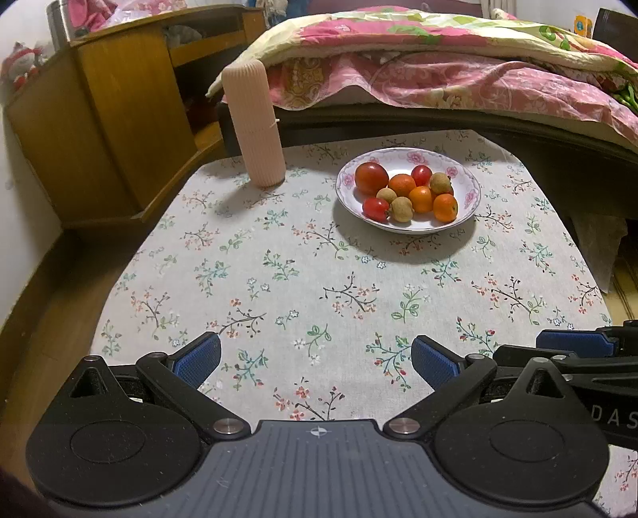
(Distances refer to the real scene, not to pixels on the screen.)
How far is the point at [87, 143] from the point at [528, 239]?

35.4 inches

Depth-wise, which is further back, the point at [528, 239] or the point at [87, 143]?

The point at [87, 143]

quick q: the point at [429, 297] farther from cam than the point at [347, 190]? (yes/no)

No

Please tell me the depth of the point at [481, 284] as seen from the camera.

10.7 inches

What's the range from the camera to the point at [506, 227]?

12.4 inches

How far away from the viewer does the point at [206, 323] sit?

11.1 inches

